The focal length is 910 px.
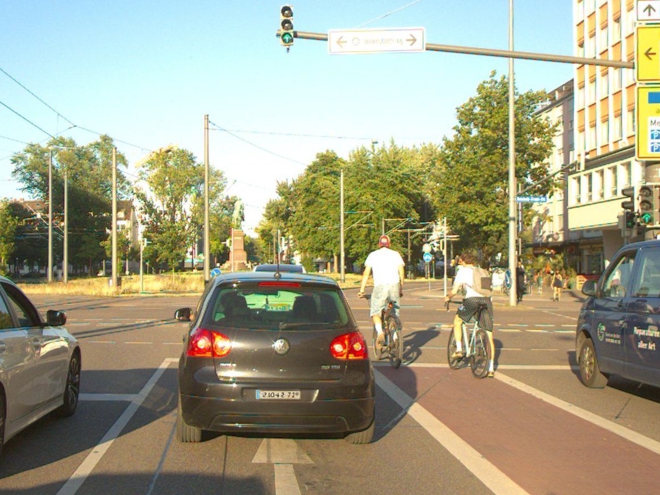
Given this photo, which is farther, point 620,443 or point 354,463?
point 620,443

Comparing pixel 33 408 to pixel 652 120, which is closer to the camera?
pixel 33 408

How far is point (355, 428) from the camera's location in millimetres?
7356

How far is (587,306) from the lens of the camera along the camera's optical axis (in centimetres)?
1287

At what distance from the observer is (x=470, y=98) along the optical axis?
202 feet

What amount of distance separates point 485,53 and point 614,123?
39626 millimetres

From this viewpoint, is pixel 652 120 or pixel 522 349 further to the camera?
pixel 652 120

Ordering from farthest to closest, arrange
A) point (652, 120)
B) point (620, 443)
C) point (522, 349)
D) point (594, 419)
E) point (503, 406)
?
point (652, 120) → point (522, 349) → point (503, 406) → point (594, 419) → point (620, 443)

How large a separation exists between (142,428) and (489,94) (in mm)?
54110

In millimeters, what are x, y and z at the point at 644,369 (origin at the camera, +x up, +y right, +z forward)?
(-1363, 3685, 10961)

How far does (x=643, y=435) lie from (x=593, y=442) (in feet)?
2.51

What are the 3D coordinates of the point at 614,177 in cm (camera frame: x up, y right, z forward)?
(408, 1736, 5711)

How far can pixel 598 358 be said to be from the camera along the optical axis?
12.4 m

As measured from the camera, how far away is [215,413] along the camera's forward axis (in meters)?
7.18

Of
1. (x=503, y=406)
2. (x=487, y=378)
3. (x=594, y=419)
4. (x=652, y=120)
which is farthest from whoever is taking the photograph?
(x=652, y=120)

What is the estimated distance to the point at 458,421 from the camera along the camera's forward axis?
9394 millimetres

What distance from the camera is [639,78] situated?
19741 millimetres

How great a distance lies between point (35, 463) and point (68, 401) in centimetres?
195

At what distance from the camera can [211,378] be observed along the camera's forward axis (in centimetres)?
727

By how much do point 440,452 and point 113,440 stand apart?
282cm

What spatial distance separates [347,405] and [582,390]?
5758 millimetres

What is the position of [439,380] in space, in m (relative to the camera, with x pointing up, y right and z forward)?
(-1.74, 1.50, 12.62)

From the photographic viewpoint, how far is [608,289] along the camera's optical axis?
12.2 m
